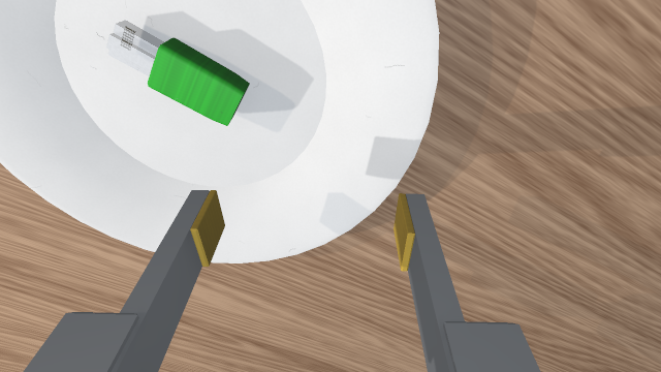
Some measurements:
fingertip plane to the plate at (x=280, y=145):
4 centimetres.
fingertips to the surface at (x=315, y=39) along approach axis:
4 centimetres.
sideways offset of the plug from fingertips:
4 centimetres left.
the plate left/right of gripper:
Left.
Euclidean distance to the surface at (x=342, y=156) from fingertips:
3 centimetres.
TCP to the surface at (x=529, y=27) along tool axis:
4 centimetres.
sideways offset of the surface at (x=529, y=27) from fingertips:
8 centimetres right.
